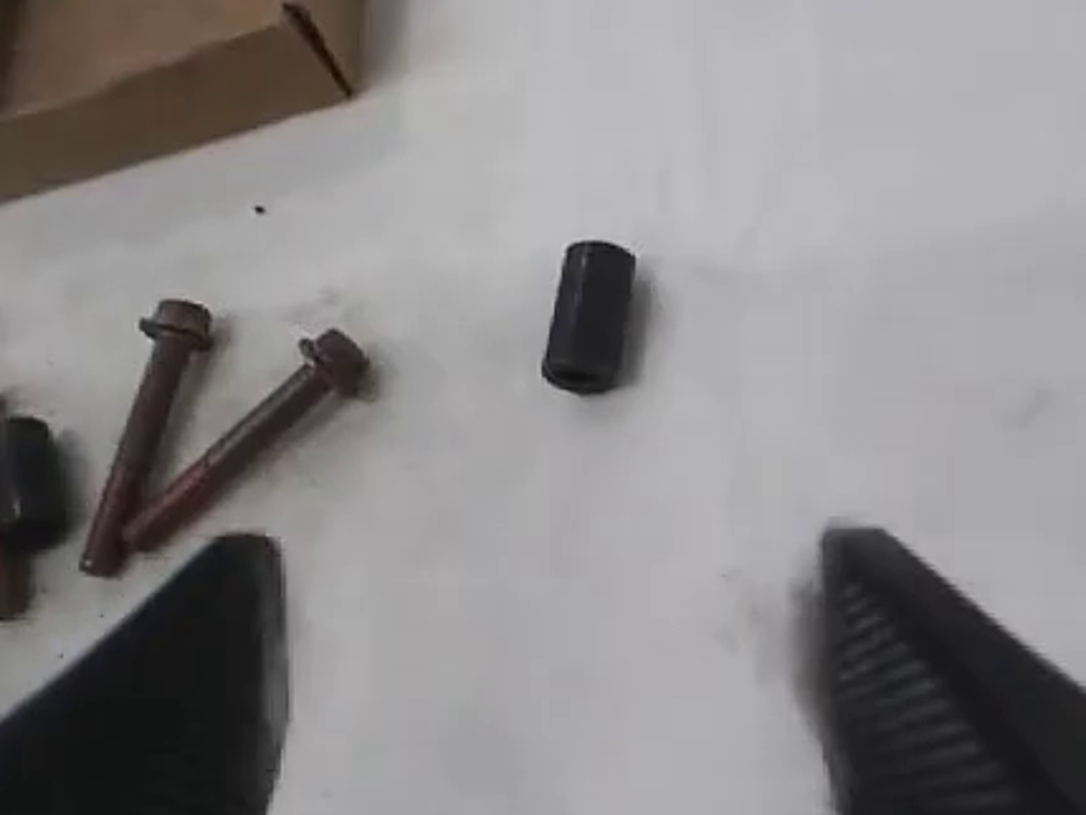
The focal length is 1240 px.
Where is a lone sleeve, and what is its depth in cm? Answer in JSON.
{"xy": [593, 317], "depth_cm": 28.6}
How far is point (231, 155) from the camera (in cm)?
37.9
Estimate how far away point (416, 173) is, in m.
0.348
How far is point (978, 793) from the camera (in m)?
0.084
